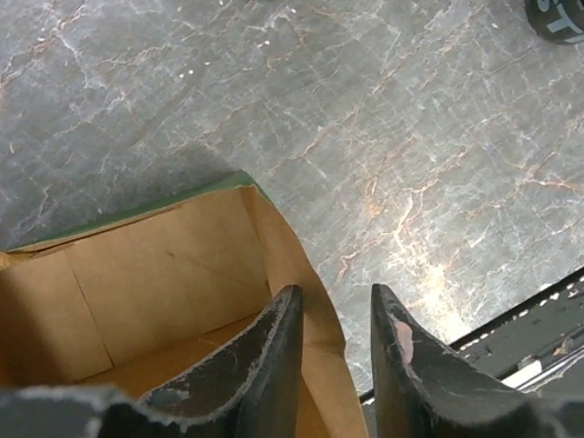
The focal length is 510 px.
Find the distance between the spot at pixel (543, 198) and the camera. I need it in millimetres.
roughly 423mm

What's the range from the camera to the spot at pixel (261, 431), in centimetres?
roughly 7.3cm

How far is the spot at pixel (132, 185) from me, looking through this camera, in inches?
roughly 15.3in

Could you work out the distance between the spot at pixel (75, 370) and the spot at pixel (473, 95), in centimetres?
roughly 37.6cm

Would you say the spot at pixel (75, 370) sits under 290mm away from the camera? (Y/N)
N

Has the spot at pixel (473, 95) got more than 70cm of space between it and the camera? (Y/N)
N

